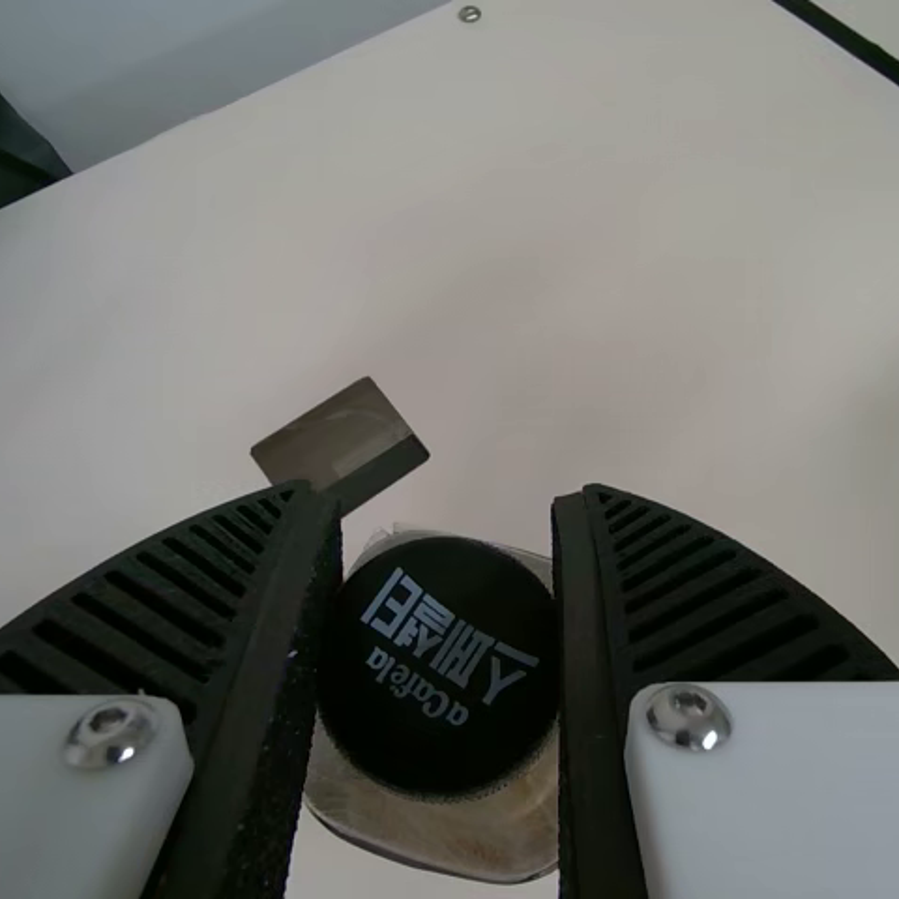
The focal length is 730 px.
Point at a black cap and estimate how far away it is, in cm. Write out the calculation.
Location: (441, 656)
Endpoints: (438, 538), (438, 795)
Apparent size = 795 - 538 = 257 px
True size ≈ 3.7 cm
Distance = focal length * true size / apparent size = 730 * 3.7 / 257 = 10.5 cm
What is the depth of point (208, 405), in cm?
32.8
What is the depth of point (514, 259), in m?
0.36
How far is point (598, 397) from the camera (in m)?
0.33
